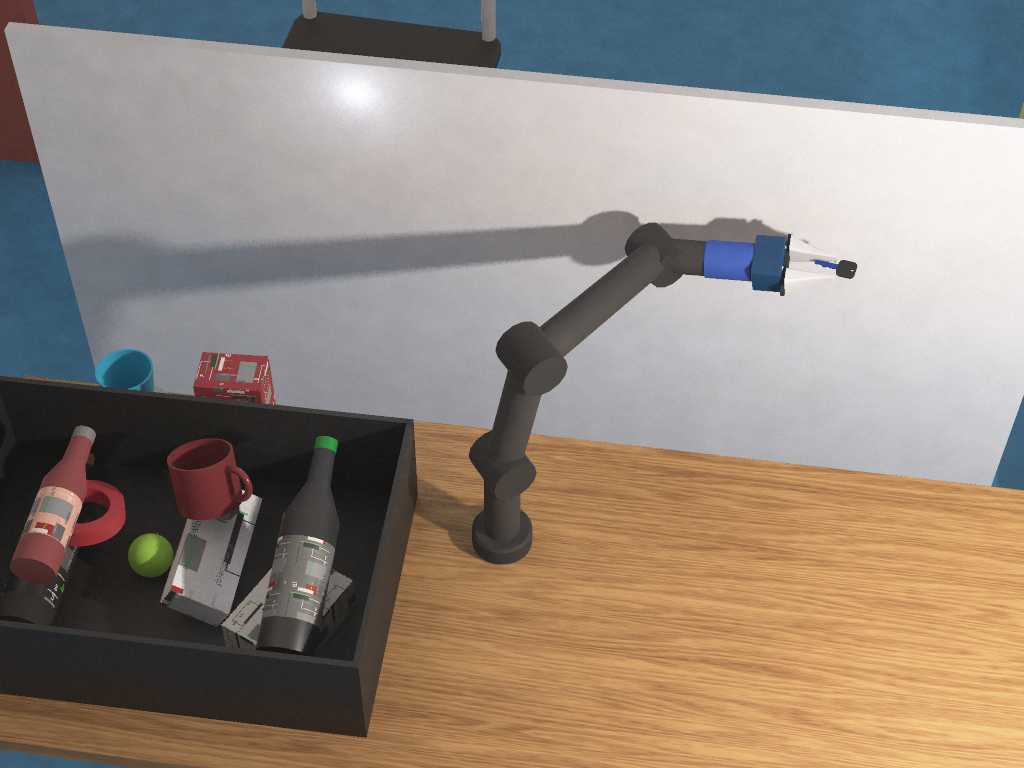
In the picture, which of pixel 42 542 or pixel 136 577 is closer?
pixel 42 542

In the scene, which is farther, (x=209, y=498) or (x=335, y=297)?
(x=335, y=297)

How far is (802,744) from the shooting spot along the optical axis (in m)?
2.186

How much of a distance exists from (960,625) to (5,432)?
1.369 meters

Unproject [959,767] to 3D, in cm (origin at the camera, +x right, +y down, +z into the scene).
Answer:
(57.4, 49.2, 216.6)

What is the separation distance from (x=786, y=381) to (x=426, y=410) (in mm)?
620

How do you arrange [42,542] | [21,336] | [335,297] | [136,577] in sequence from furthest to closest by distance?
[21,336] → [335,297] → [136,577] → [42,542]

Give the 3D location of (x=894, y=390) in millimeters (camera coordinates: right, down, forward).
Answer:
(612, 10, 2700)

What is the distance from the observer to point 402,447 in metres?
2.289

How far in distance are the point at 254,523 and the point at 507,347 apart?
19.40 inches

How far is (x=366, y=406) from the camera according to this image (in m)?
2.920

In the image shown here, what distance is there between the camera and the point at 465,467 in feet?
8.149

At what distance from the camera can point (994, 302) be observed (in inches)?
99.43

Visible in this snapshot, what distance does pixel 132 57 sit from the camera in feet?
7.903

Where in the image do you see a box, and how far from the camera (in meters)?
[210,564], 2.292 meters

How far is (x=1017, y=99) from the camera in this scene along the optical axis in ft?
13.370

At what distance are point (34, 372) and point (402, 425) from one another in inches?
56.04

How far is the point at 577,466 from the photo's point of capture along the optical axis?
2.487 metres

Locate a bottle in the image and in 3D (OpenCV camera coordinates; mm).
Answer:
(54, 513), at (-597, 169, 2202)
